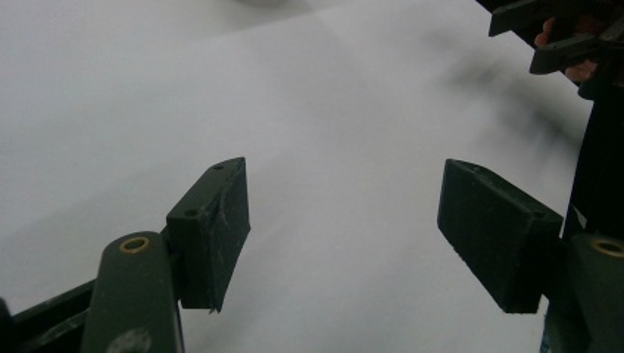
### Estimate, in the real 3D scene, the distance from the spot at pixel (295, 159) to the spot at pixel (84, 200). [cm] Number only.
10.8

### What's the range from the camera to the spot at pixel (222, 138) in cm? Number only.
18.4

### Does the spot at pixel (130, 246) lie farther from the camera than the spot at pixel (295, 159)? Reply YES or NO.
NO.

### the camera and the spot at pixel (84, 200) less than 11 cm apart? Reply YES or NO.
NO.

